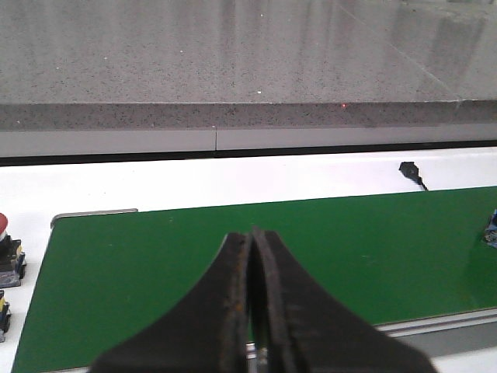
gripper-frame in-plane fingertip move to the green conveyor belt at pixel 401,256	15 centimeters to the right, 13 centimeters down.
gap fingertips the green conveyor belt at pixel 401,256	29 centimeters.
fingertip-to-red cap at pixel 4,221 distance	33 centimeters.
